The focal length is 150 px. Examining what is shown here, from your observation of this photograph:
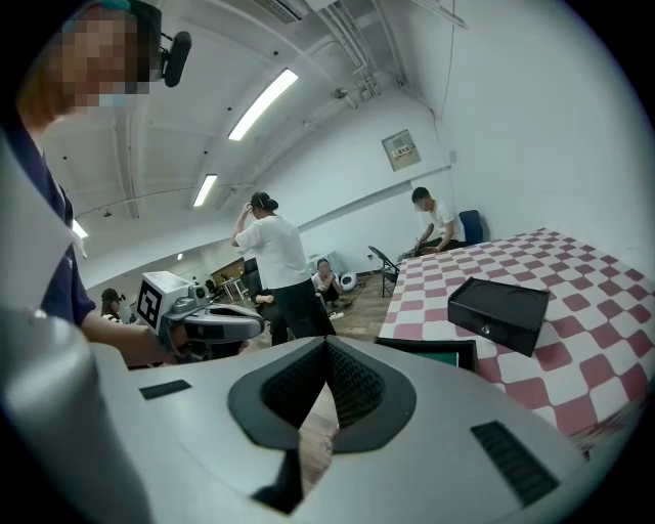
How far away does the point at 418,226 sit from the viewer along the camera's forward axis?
1918 millimetres

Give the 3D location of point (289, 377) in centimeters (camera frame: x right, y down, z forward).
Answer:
(-2.2, 6.3, 6.9)

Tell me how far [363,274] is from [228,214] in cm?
338.8

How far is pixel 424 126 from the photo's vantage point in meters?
1.342

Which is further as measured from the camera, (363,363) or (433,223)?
(433,223)

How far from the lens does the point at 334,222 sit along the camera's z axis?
239.6 cm

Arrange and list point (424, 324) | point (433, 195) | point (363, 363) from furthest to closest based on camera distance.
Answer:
point (433, 195)
point (424, 324)
point (363, 363)

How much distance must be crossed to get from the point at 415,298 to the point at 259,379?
598 mm

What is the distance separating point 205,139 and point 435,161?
284.4 centimetres

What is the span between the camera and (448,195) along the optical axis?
5.142 ft

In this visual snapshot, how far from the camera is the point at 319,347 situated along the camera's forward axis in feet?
0.320

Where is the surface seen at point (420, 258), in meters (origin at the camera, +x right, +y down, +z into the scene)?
(0.541, 0.002, 0.854)

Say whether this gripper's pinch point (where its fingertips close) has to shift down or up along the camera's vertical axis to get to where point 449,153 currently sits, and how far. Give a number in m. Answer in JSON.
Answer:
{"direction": "up", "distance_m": 1.264}

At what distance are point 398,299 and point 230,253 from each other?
145.72 inches

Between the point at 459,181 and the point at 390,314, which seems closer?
the point at 390,314

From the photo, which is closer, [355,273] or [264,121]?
[264,121]

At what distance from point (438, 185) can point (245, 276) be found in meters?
2.517

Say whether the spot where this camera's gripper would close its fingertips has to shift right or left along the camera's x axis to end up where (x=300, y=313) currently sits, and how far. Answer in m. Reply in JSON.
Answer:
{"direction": "left", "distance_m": 0.181}

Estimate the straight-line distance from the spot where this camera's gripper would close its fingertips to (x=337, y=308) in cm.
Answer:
192.1

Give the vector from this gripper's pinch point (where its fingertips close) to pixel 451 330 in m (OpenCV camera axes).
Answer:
(0.332, 0.139, 0.222)

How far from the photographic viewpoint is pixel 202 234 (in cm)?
282.9

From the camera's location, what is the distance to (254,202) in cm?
93.4

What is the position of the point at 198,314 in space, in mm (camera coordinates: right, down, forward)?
(-164, 71, 152)

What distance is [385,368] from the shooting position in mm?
65

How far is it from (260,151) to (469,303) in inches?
110.34

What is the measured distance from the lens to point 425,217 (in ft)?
5.951

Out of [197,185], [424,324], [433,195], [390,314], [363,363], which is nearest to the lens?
[363,363]
